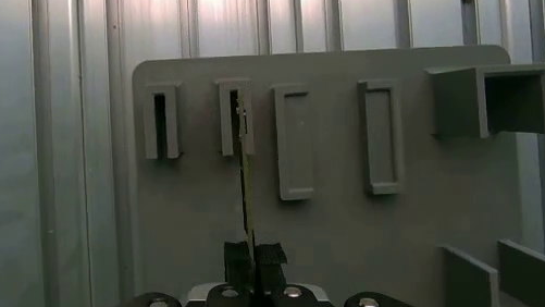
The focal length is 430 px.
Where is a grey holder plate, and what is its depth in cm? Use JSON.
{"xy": [335, 243], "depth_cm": 22.8}
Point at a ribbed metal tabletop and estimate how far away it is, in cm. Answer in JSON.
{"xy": [10, 112], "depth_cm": 23.1}
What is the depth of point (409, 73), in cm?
23.3
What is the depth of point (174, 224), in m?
0.225
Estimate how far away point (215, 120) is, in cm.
22.6
